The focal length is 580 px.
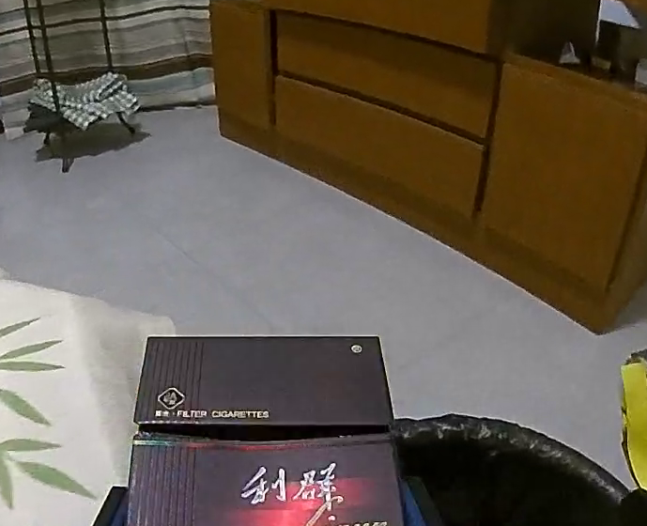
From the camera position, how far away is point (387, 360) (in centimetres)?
105.1

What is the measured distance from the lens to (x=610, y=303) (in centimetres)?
109.3

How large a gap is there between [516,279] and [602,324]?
8.71 inches

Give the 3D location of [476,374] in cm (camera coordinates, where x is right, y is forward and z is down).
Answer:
(28.4, 102.4, 19.7)

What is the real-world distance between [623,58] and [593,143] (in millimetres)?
290

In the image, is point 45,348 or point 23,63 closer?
point 45,348

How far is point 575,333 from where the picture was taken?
1.125 metres

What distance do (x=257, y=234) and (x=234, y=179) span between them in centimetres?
31.6

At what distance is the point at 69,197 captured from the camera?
1.596m

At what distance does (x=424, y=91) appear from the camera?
1223mm

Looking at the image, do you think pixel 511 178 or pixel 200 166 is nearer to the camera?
pixel 511 178

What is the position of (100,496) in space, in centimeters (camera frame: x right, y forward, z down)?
(-6.4, 14.8, 6.6)

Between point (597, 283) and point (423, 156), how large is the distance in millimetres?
480

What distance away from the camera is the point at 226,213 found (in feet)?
4.883

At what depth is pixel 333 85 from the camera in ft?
4.681

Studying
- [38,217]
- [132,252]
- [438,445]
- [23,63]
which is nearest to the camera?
[438,445]

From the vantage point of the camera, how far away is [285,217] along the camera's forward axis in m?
1.469

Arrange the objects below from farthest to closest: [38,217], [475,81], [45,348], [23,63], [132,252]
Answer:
[23,63], [38,217], [132,252], [475,81], [45,348]

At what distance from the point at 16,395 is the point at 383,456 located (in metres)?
0.135

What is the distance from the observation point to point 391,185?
142.8cm

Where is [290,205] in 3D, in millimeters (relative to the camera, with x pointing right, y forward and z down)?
(-85, 1518, -153)

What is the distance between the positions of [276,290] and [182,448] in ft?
3.644

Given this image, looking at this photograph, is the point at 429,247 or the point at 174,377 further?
the point at 429,247
